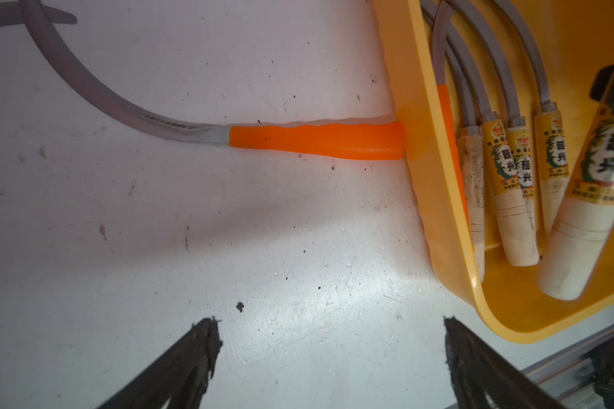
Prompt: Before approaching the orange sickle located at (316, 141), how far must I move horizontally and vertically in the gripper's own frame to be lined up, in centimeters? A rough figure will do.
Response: left 1, then up 4

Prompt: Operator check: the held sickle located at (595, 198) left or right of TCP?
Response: right

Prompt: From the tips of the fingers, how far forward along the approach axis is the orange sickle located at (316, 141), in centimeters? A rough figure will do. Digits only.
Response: 13

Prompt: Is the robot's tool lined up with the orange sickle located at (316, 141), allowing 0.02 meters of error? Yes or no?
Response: No

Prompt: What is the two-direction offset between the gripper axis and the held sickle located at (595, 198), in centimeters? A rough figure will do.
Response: right 17, then up 3

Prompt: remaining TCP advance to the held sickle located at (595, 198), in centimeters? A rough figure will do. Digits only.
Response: 6

